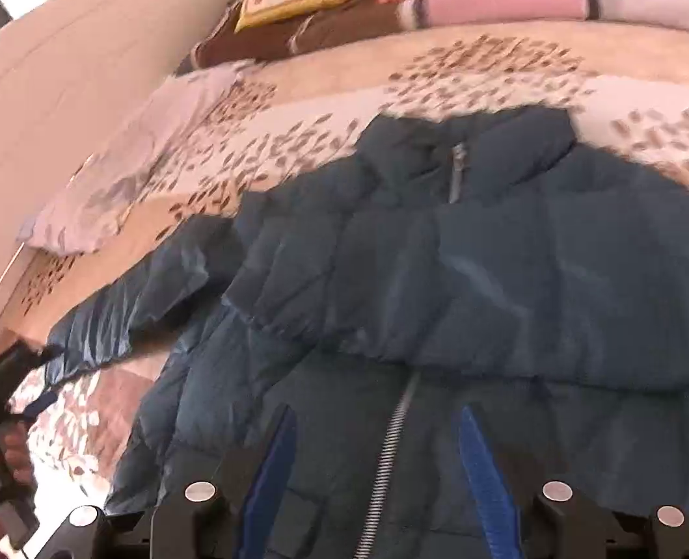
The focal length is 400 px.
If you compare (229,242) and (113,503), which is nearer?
(113,503)

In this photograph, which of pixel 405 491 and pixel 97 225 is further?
pixel 97 225

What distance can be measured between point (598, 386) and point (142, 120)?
3.533 ft

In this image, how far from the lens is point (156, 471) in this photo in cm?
31.5

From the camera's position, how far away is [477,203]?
357 mm

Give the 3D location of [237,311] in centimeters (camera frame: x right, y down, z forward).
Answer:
(-9.5, 2.7, 34.6)

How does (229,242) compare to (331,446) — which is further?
(229,242)

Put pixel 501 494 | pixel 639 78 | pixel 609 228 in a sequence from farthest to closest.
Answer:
pixel 639 78
pixel 609 228
pixel 501 494

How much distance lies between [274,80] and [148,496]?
901 mm

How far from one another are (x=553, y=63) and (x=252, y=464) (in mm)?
709

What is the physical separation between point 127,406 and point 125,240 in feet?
1.194

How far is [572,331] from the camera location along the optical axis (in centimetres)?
24.8

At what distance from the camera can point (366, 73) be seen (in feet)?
2.365

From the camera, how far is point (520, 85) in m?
0.519

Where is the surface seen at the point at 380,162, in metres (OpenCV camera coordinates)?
(0.039, -0.131, 0.434)

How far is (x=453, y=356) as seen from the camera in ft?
0.895

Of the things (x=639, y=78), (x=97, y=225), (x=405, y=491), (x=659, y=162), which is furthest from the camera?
(x=97, y=225)

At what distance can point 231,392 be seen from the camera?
318 millimetres

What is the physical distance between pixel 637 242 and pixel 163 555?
350 millimetres

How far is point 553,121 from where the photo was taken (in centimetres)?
38.5

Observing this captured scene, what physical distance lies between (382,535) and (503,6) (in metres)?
0.979

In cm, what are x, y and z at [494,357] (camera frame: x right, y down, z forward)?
(10.4, 5.3, 26.0)

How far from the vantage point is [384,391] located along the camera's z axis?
27.6 centimetres
